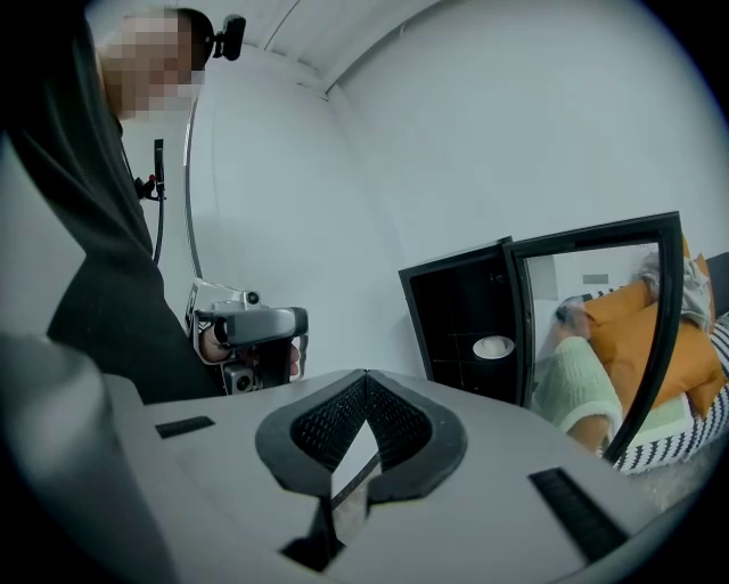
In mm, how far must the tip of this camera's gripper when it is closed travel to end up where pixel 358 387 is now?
13

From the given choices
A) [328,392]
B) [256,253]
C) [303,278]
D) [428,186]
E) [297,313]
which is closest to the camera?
[328,392]

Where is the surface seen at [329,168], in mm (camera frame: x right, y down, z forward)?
(-220, -738, 922)

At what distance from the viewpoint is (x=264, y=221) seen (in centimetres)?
62.9

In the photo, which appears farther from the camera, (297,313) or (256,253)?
(256,253)

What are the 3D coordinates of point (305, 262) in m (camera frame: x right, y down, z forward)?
(-0.263, -0.114, 0.731)

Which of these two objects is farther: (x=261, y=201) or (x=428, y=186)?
(x=428, y=186)

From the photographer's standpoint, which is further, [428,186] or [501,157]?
[428,186]

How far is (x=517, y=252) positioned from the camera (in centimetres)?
31.7

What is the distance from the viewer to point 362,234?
1.00 meters

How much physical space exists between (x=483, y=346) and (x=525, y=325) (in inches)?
10.03

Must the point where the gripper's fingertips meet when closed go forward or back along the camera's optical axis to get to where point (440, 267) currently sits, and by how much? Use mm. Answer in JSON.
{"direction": "forward", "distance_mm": 412}

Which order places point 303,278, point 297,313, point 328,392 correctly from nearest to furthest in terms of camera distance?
1. point 328,392
2. point 297,313
3. point 303,278

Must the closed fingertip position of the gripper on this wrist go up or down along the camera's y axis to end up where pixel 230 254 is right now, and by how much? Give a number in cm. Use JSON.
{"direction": "up", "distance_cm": 17.5}

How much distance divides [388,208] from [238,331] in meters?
1.17

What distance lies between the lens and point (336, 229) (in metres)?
0.88

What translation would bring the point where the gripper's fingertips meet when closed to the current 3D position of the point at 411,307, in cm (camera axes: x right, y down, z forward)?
(17.8, 1.6, 52.1)

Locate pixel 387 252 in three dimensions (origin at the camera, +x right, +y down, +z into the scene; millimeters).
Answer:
(145, -238, 1115)

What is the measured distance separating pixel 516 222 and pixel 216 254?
4.307ft

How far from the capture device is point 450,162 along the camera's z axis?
0.79m

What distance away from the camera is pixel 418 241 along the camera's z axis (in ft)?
3.42

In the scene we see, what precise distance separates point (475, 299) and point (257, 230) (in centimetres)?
97.8

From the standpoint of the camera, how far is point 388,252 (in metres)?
1.13

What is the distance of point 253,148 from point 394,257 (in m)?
1.02

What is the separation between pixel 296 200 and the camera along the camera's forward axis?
0.74 meters

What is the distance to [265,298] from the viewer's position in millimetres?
593

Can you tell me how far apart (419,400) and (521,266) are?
0.44 metres
